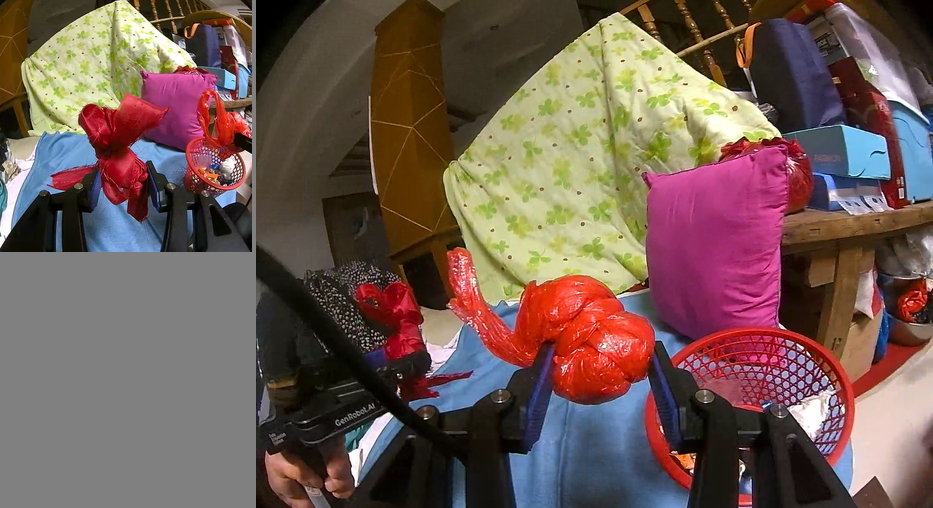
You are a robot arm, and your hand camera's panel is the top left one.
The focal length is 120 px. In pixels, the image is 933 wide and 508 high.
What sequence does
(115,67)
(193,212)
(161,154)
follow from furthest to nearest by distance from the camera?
(115,67) > (161,154) > (193,212)

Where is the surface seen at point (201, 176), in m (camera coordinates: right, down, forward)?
(0.194, 0.124, 0.236)

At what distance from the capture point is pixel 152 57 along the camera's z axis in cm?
69.0

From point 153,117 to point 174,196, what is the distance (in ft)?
0.175

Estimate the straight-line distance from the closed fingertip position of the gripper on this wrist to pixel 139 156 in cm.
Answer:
41.6

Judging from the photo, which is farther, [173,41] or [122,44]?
[173,41]

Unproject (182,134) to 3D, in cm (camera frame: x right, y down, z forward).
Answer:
(24.5, 3.3, 46.9)

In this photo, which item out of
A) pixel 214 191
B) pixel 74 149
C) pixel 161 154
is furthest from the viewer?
pixel 74 149

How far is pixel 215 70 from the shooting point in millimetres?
512

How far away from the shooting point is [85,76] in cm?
96.7

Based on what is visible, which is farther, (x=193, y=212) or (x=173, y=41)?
(x=173, y=41)

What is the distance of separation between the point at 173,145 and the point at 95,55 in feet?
3.243

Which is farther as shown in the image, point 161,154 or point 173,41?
point 173,41

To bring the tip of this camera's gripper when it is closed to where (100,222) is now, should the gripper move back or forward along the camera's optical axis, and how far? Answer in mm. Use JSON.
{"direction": "forward", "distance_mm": 134}

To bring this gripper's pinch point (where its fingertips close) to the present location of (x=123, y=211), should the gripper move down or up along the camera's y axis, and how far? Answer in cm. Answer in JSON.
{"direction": "down", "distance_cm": 21.4}

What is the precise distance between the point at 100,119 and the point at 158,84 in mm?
501

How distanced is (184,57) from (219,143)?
2.457ft

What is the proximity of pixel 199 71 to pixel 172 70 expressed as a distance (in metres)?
0.163

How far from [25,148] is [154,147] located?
872 mm

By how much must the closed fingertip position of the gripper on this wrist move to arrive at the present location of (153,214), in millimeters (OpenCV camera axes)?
(87, 216, 144)

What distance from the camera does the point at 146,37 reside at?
0.714 m

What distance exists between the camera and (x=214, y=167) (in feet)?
1.081

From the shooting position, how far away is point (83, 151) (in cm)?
62.6

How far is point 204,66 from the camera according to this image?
59.9 cm

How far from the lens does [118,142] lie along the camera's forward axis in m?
0.095

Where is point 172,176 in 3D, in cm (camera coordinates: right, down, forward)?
(18.0, 19.0, 40.5)

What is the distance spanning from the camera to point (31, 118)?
0.882 meters
